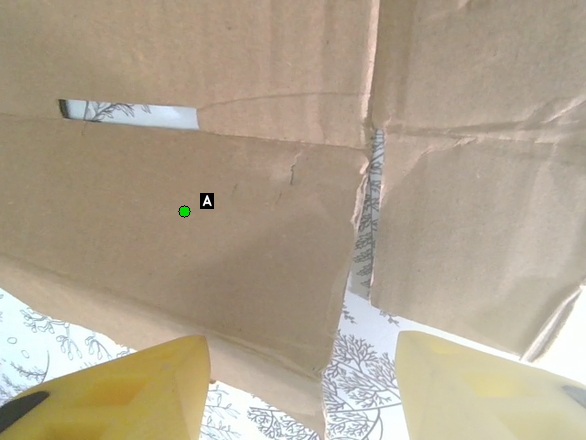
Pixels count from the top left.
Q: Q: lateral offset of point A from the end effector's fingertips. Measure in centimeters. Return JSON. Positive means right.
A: {"right_cm": -3.5}
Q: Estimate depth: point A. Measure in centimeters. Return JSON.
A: {"value_cm": 10.6}
